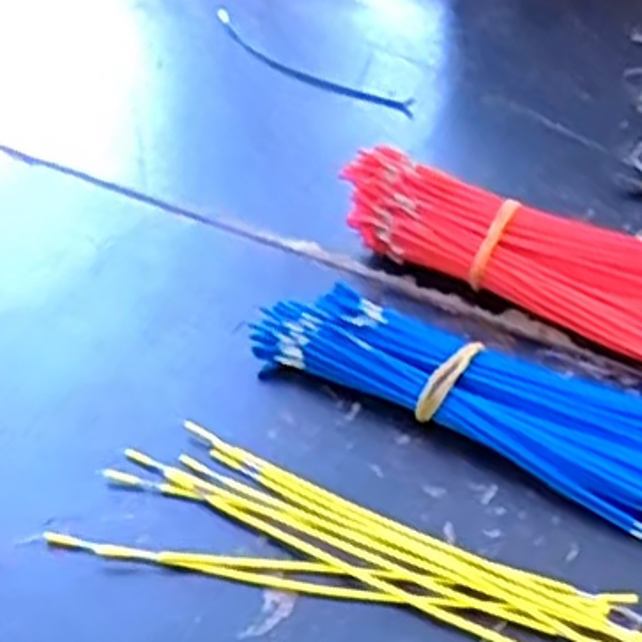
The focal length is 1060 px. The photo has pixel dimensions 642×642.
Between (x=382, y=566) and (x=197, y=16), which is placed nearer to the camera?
(x=382, y=566)

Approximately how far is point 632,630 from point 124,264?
1.086 feet

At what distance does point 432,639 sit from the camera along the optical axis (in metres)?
0.394

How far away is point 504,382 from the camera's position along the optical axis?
477 millimetres

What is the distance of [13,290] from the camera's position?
1.873ft

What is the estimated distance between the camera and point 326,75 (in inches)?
29.89

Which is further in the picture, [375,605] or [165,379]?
[165,379]

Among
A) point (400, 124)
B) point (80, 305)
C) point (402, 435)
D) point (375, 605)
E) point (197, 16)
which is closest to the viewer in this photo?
point (375, 605)

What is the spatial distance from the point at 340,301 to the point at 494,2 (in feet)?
1.392

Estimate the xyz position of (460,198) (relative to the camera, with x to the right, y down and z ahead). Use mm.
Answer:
(74, -64, 557)

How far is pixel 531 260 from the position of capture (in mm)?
529

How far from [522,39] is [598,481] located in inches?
17.40

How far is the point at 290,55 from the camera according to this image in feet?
2.573

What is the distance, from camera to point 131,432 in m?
0.485

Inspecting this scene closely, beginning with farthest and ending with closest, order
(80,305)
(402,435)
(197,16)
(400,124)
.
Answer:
(197,16)
(400,124)
(80,305)
(402,435)

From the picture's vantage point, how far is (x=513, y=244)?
1.760 feet

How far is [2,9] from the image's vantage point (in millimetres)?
838

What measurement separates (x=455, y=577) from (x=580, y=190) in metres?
0.304

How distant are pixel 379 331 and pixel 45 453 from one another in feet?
0.527

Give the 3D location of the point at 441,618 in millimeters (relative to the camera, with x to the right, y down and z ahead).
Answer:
(46, 115, 400)

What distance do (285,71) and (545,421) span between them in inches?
15.68

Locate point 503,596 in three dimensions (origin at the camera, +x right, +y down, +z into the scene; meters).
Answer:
(0.071, 0.108, 0.400)

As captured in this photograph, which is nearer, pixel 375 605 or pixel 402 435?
pixel 375 605
